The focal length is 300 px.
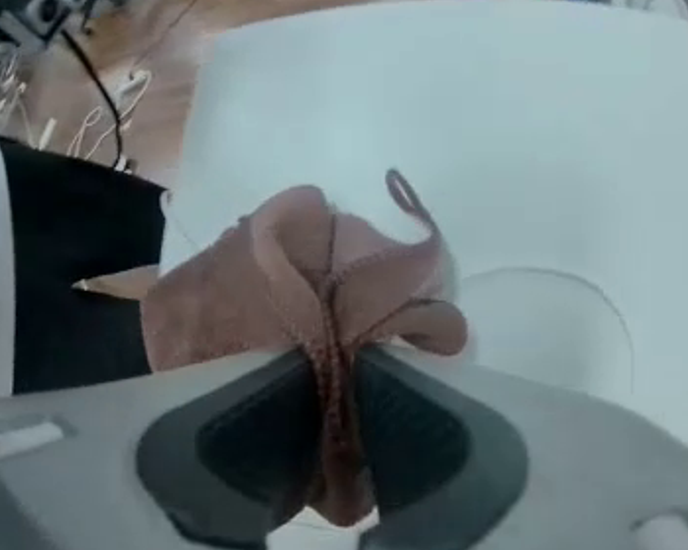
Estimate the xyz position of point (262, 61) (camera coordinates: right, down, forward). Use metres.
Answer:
(-0.061, -0.153, 0.176)

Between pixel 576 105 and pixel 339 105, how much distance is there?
14.2 cm

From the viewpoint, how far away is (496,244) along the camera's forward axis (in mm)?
145

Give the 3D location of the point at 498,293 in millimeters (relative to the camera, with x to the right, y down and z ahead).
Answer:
(79, 12, 148)

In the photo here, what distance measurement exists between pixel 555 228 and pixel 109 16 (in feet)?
9.58

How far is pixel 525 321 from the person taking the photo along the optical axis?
0.476 feet

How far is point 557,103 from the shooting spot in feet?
0.41

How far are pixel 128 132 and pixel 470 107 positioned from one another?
1.77 metres

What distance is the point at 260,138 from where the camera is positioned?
179 mm

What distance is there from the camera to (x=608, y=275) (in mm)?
130

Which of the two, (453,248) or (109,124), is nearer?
(453,248)

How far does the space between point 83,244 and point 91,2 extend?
2834 mm

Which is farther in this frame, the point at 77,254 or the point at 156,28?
the point at 156,28

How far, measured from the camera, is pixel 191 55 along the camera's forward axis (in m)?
1.11

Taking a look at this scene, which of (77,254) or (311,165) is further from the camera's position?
(77,254)

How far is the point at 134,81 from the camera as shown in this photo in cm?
122.6

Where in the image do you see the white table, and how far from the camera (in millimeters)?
[551, 160], 132 millimeters

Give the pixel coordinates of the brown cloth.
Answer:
(307, 268)

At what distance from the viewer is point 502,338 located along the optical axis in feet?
0.49
